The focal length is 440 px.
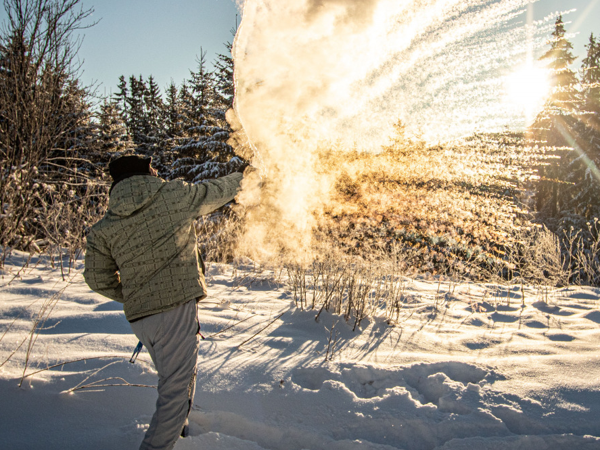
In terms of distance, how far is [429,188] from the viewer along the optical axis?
10.7m

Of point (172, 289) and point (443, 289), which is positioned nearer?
point (172, 289)

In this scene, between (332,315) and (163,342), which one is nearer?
(163,342)

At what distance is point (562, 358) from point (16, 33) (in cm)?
1200

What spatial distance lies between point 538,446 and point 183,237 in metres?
2.45

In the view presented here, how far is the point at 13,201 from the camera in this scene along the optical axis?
9.03 meters

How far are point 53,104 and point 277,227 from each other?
22.6ft

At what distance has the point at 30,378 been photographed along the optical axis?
3337mm

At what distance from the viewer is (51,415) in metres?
3.08

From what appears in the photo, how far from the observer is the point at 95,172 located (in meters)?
13.4

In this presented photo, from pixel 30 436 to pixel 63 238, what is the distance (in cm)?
582

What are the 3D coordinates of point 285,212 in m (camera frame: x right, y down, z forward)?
(-0.15, -0.19, 6.64)

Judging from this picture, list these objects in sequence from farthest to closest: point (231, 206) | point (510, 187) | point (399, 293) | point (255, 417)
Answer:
point (510, 187)
point (231, 206)
point (399, 293)
point (255, 417)

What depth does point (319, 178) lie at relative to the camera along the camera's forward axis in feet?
23.9

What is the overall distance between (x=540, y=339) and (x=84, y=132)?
15.7 m

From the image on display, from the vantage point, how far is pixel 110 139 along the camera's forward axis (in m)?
17.7

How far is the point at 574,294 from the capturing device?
675 centimetres

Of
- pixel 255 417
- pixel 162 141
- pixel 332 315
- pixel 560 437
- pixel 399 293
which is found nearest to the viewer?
pixel 560 437

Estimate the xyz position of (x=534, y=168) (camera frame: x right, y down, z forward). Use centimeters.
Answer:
(1124, -273, 1957)

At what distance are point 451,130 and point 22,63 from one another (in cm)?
945

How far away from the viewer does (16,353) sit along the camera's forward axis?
3731 mm

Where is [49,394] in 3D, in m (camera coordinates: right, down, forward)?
(-1.57, 1.09, 3.23)

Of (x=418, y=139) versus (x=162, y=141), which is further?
(x=162, y=141)
